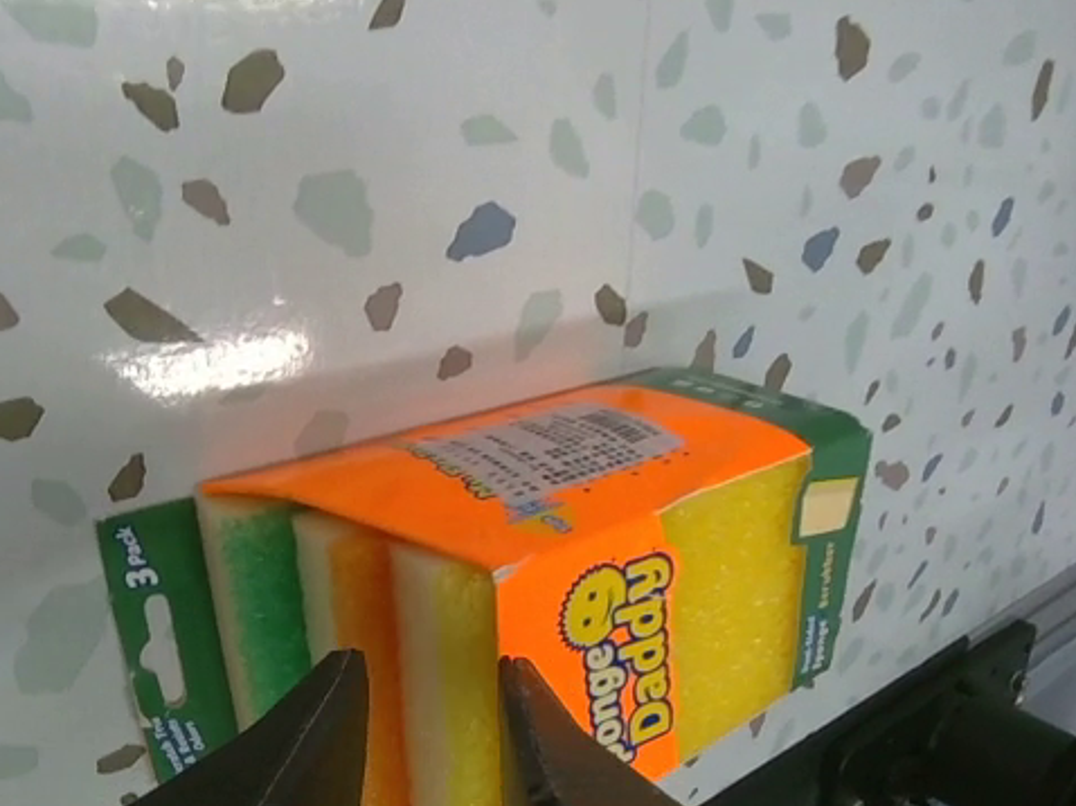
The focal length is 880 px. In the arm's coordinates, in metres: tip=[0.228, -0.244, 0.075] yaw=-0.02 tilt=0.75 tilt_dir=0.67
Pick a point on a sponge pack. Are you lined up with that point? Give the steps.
Sponge pack: at (640, 536)
Spot straight below the gripper: (369, 619)
Gap right in the image: about 0.047 m
Gap up in the image: about 0.013 m
Image right, in the arm's axes = (cos(yaw), sin(yaw)) = (cos(-0.02), sin(-0.02)) = (1.000, -0.020)
Image up, in the arm's axes = (-sin(yaw), cos(yaw)) = (0.020, 1.000)
Move = gap right * image right + gap up * image up = 0.047 * (1.000, -0.020) + 0.013 * (0.020, 1.000) = (0.047, 0.012) m
Target = tip + move = (0.228, -0.244) + (0.047, 0.012) = (0.275, -0.232) m
Length of the move = sqrt(0.047^2 + 0.012^2) = 0.049 m
Lined up (within 0.02 m)? 0.049 >= 0.02, so no
